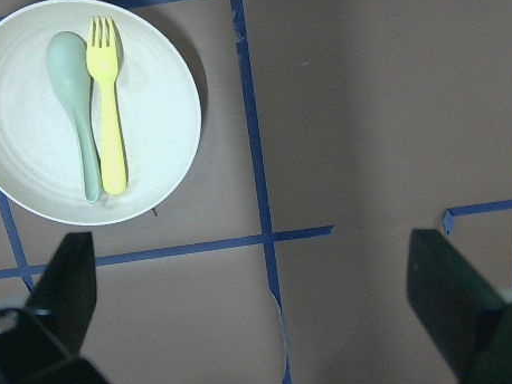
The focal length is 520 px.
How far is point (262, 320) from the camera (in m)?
0.529
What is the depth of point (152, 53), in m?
0.437
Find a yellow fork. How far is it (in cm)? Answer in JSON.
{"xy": [111, 121], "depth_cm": 44.9}
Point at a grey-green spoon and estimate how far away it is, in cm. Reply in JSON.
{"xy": [75, 90], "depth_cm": 44.2}
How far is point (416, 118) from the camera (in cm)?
46.1
